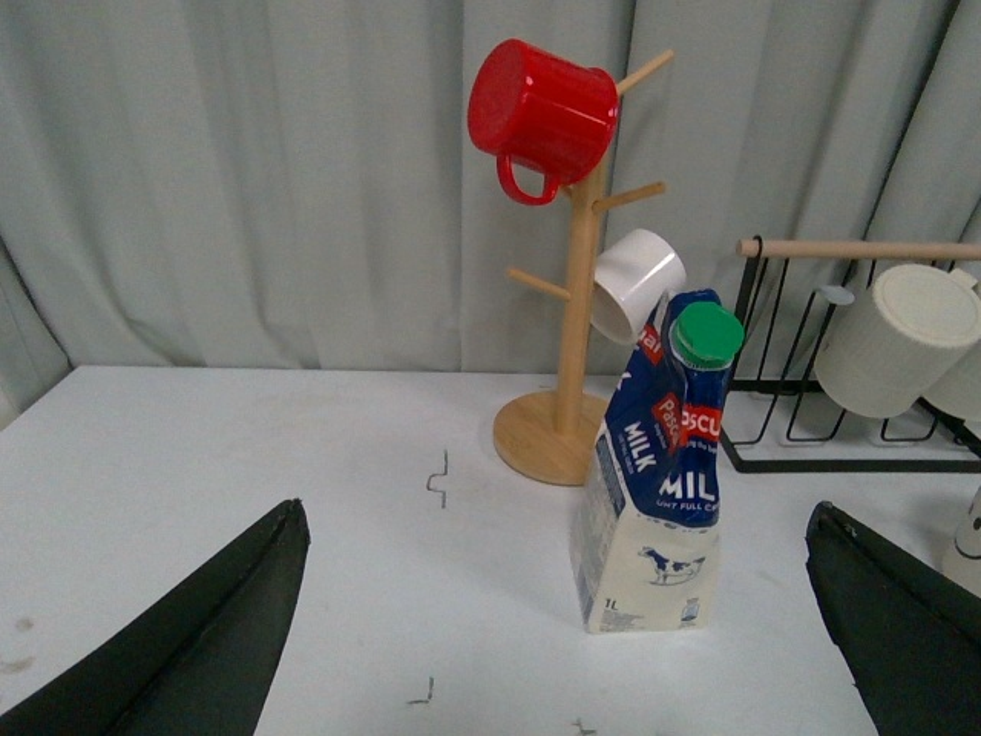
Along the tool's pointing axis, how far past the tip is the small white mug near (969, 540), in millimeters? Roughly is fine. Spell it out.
Two hundred eight millimetres

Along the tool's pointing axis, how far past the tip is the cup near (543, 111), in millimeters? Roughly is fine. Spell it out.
Three hundred two millimetres

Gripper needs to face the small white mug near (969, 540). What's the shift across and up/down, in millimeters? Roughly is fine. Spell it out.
Right three hundred one millimetres, down two hundred eighteen millimetres

